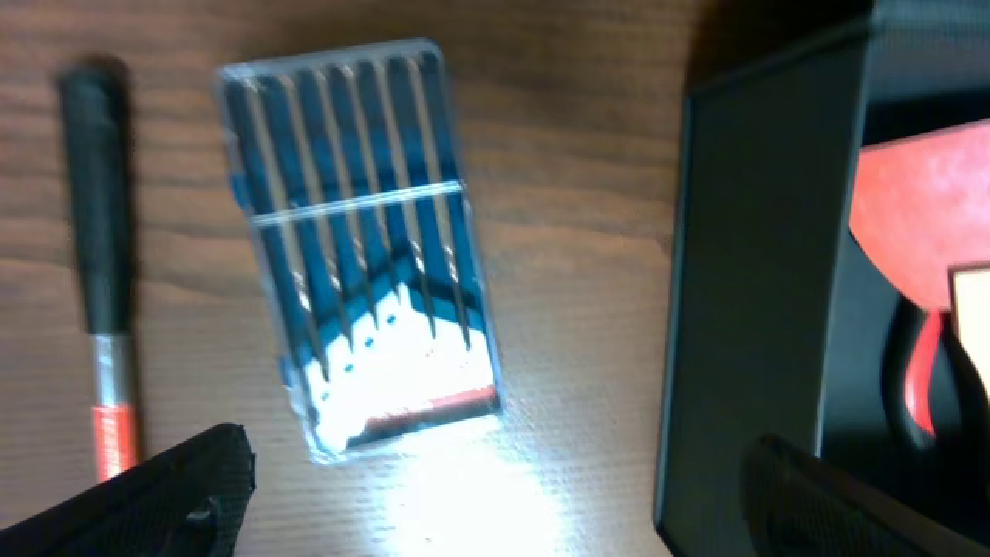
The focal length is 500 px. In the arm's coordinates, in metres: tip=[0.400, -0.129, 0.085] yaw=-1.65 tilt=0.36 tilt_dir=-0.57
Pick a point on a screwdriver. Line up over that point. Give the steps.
Screwdriver: pixel (90, 82)
Spot straight below the gripper: (452, 339)
Error right in the image ≈ -0.109 m
Error up in the image ≈ 0.085 m
Image right, in the arm's axes = (cos(yaw), sin(yaw)) = (cos(-1.65), sin(-1.65)) = (-0.079, -0.997)
Image up, in the arm's axes = (-sin(yaw), cos(yaw)) = (0.997, -0.079)
Move = error right × image right + error up × image up = -0.109 × (-0.079, -0.997) + 0.085 × (0.997, -0.079) = (0.093, 0.102) m
New position = tip + move = (0.400, -0.129) + (0.093, 0.102) = (0.493, -0.027) m
Distance to move = √(0.093² + 0.102²) = 0.138 m
Already lined up (within 0.02 m)? 0.138 ≥ 0.02, so no
